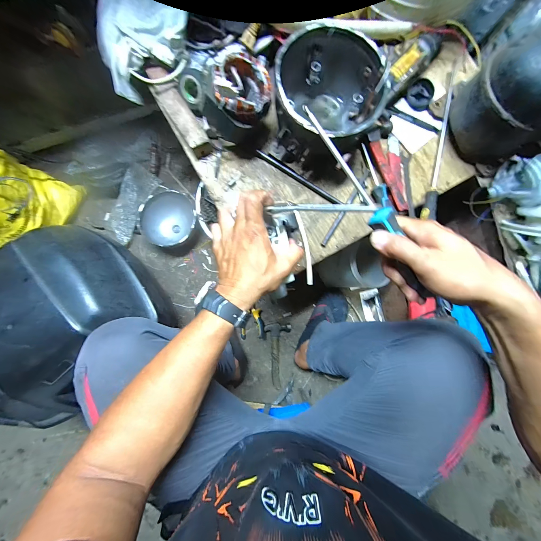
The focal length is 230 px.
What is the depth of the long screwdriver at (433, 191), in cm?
48.0
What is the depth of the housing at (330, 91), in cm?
42.0
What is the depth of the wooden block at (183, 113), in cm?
45.3
